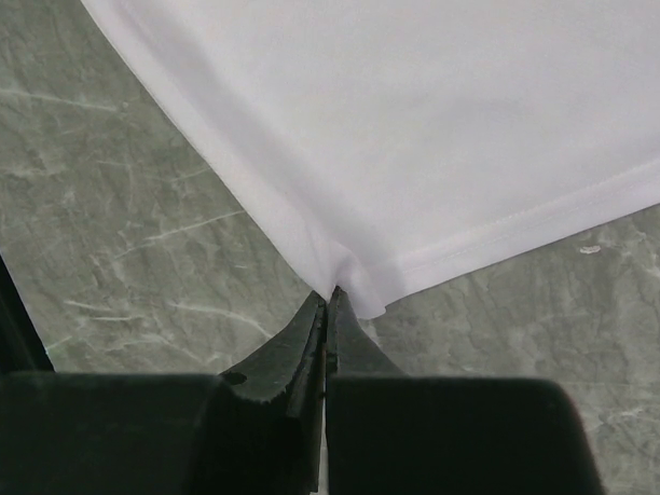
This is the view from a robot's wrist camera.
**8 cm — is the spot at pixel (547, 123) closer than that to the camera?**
no

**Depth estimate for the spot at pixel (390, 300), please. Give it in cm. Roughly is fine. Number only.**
20

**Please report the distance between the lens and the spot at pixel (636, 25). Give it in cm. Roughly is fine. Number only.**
16

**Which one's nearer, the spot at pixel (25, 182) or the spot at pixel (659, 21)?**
spot at pixel (659, 21)

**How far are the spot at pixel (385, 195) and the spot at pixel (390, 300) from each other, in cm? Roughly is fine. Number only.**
5

